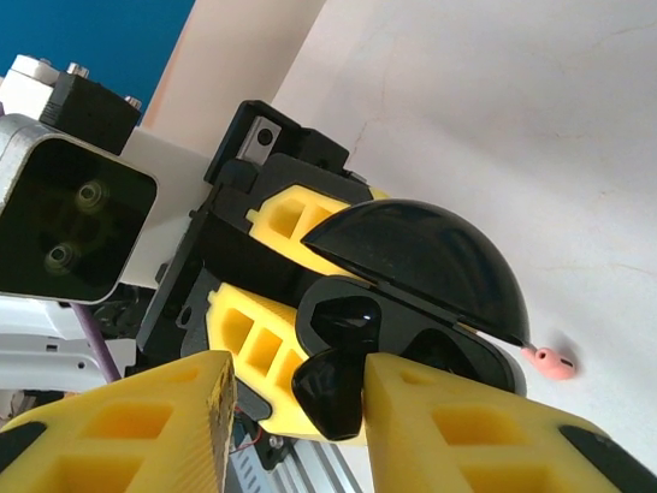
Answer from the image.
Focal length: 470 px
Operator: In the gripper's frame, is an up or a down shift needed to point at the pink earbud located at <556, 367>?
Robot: Go down.
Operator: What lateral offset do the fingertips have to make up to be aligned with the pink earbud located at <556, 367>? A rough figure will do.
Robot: Maybe 15 cm right.
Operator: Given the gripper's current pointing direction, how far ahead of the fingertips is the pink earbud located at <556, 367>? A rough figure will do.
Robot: 13 cm ahead.
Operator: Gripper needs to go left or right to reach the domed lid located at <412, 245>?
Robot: Right, judging by the image.
